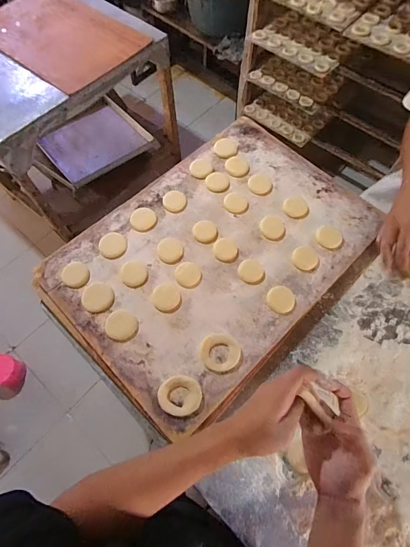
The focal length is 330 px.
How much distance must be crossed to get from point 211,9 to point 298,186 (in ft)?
4.813

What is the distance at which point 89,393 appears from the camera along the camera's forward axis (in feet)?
5.013

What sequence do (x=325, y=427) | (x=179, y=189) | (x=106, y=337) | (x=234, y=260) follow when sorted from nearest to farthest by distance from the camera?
(x=325, y=427), (x=106, y=337), (x=234, y=260), (x=179, y=189)

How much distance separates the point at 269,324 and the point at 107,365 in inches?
11.74

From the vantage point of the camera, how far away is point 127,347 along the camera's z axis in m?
0.578

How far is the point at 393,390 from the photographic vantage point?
1.867 feet

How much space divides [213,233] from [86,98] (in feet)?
3.205

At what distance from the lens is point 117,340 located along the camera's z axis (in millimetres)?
582

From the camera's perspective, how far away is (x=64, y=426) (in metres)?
1.468

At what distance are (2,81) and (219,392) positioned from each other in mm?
1400

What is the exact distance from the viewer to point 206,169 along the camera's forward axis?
74.4 centimetres

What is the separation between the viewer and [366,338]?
62.0 cm

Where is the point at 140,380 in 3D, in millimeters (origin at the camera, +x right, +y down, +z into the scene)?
(-110, 181, 556)

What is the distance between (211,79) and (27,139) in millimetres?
1565

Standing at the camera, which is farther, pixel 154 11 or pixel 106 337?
pixel 154 11

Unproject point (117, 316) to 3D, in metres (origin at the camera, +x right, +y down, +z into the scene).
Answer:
(-0.160, 0.079, 0.598)

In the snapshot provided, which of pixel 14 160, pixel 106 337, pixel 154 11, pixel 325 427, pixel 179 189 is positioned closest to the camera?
pixel 325 427

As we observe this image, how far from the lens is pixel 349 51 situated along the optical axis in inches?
58.97

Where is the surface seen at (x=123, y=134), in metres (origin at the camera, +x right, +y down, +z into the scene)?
(-0.509, -0.864, 2.049)

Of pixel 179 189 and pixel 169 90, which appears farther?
pixel 169 90

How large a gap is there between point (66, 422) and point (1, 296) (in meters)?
0.741

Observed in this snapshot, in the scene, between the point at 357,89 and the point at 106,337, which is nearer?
the point at 106,337

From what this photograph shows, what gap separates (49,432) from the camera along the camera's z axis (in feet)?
4.738
